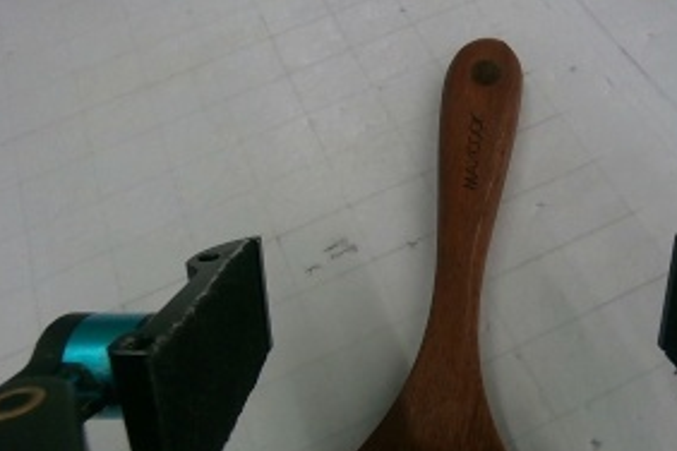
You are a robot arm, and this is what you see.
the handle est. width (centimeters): 1.6
